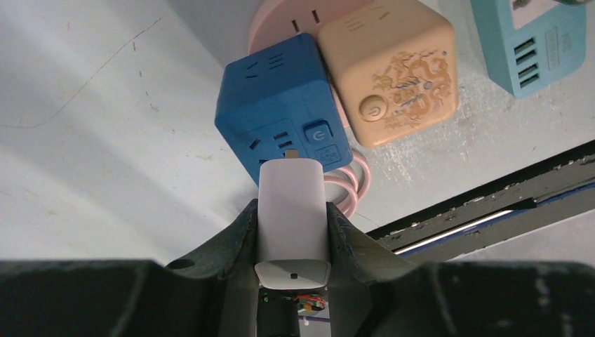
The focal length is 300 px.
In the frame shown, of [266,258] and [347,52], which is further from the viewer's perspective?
[347,52]

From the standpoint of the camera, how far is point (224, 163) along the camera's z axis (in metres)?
0.278

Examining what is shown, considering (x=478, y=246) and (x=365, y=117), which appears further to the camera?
(x=478, y=246)

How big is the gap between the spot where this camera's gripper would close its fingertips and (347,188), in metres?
0.162

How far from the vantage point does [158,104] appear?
0.232m

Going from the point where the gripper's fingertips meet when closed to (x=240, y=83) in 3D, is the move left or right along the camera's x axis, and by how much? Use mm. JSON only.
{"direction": "left", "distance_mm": 29}

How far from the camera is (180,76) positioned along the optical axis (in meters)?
0.218

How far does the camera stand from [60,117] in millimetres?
229

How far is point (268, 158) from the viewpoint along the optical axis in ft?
0.542

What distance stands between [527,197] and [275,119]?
14.41 inches

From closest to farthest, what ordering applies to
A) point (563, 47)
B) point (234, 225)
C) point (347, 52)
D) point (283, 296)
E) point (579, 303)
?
point (579, 303), point (234, 225), point (347, 52), point (563, 47), point (283, 296)

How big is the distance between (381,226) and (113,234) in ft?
1.023

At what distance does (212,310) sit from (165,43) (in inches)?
7.65

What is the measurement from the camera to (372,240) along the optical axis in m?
0.093

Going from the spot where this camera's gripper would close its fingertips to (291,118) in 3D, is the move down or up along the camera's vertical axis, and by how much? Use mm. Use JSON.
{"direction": "up", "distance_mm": 43}

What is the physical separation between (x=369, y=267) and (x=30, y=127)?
0.283m

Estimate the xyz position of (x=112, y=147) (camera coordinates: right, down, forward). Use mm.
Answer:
(-158, -18, 253)

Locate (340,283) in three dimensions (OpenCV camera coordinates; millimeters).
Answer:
(13, 36, 95)

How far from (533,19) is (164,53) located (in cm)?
24.1

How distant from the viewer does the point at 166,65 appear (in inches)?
8.34

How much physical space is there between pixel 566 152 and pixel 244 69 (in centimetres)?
35.3

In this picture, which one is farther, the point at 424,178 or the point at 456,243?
the point at 456,243

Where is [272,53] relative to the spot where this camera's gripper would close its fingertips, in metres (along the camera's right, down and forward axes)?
(-0.013, -0.084, 0.021)

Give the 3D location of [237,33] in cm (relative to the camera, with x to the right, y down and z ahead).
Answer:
(-4.2, -9.2, 20.3)

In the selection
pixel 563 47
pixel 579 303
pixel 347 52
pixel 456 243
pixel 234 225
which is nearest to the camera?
pixel 579 303

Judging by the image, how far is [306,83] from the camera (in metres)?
0.137

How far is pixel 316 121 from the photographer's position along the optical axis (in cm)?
15.1
